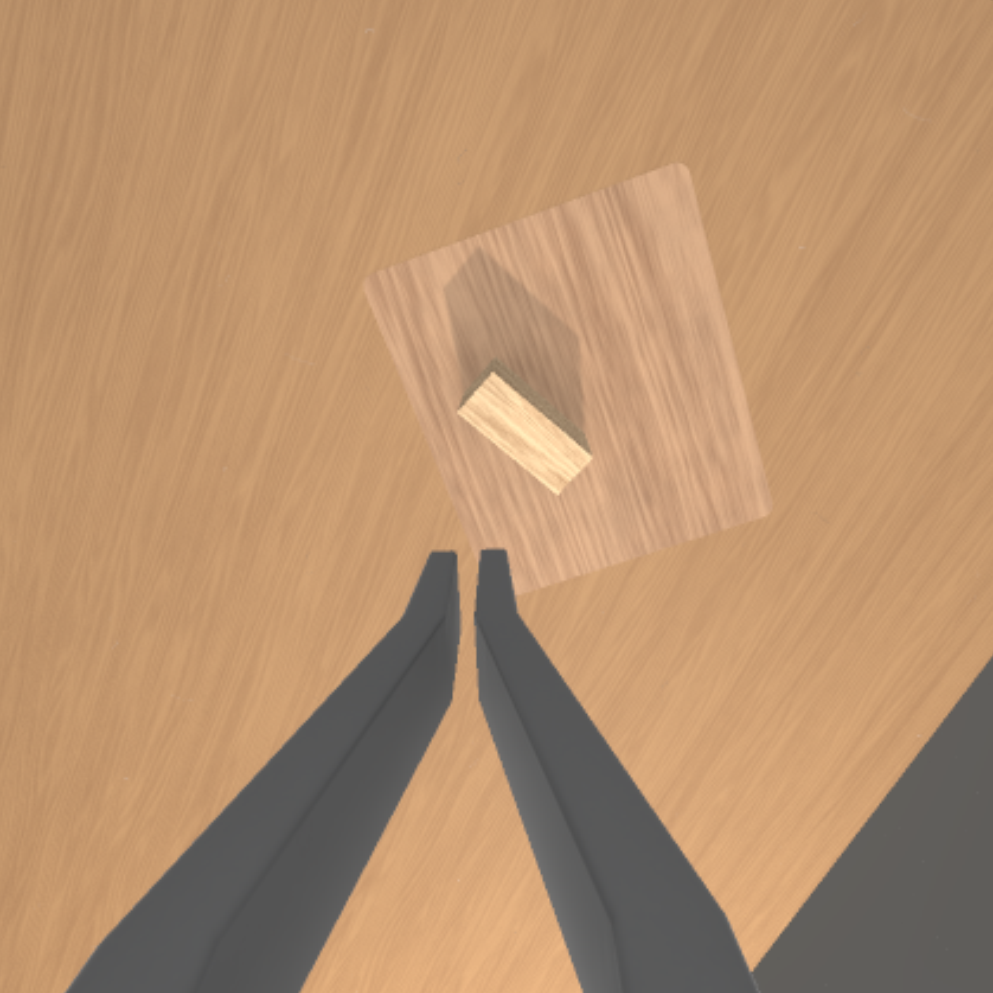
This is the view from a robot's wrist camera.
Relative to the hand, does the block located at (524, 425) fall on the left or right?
right
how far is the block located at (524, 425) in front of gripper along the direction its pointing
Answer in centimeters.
29.8 centimeters
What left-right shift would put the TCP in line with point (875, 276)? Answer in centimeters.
right: 26.9 centimeters
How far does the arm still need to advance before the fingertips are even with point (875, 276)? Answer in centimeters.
35.2 centimeters
